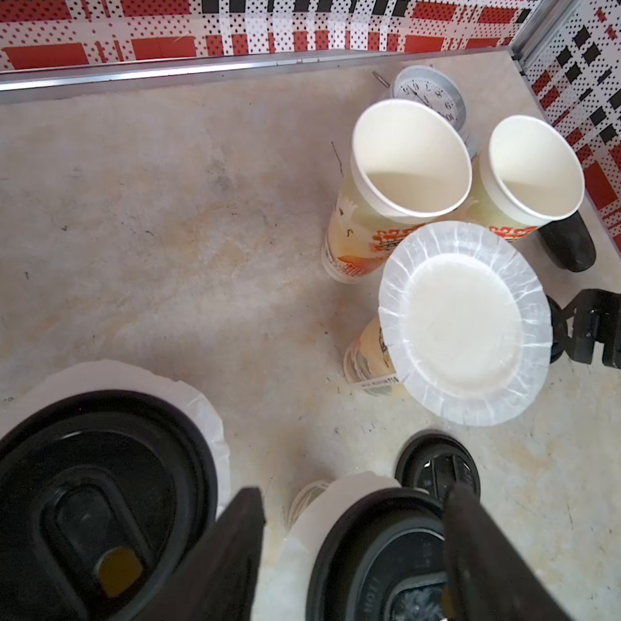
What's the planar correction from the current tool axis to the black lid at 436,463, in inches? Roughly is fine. It's 3 in right and 8 in down.
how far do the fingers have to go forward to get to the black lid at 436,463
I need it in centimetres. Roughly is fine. 19 cm.
